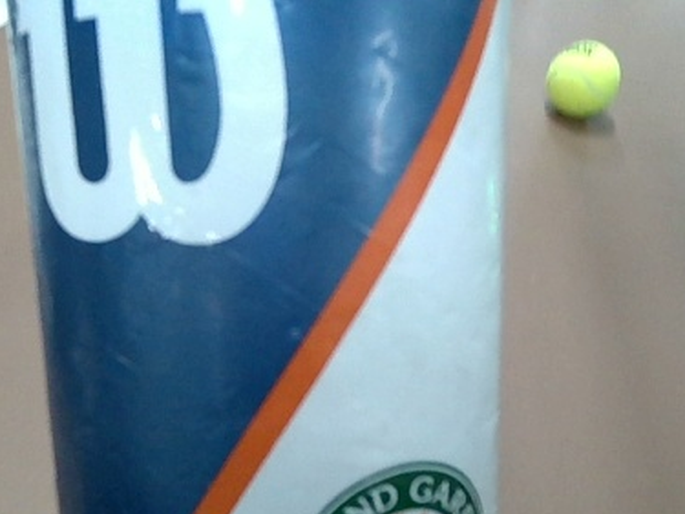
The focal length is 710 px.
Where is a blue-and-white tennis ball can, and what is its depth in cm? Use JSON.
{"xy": [258, 293], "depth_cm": 7.7}
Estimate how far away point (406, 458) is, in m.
0.084
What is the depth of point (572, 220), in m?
0.559
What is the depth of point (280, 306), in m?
0.078
